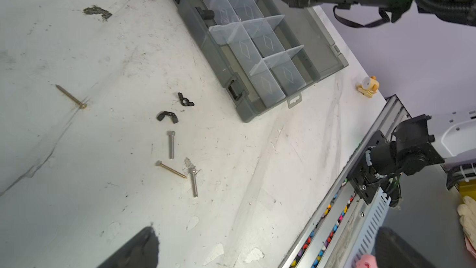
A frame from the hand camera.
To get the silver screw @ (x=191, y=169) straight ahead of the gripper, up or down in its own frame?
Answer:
The gripper should go down.
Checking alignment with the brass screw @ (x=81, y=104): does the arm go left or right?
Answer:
Left, no doubt.
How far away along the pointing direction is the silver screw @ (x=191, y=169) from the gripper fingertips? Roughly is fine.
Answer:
That'd be 18 centimetres.
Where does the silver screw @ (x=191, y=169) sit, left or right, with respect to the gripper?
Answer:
My answer: left.
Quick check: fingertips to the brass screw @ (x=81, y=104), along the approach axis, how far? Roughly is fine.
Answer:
That'd be 18 centimetres.
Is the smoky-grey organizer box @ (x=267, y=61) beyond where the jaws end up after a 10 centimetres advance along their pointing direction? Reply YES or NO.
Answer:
YES
